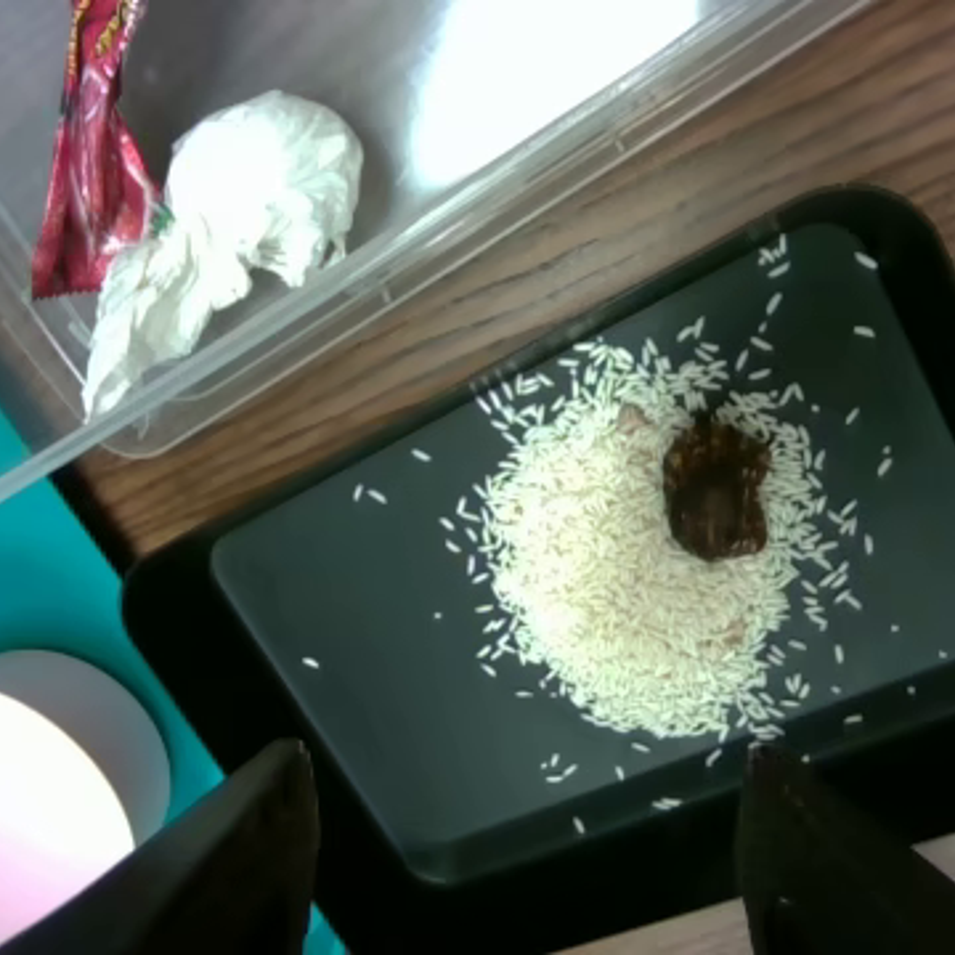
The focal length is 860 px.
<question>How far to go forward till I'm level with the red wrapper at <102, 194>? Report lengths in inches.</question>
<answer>7.5</answer>
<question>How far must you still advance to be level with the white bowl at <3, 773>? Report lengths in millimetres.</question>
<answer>164</answer>
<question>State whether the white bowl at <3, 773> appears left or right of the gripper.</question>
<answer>left</answer>
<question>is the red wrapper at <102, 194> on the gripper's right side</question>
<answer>No</answer>
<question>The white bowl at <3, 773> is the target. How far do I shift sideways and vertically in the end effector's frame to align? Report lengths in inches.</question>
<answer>left by 7.5; down by 6.2</answer>
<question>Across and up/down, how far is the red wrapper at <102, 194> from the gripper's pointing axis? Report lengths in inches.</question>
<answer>left by 4.9; up by 1.6</answer>
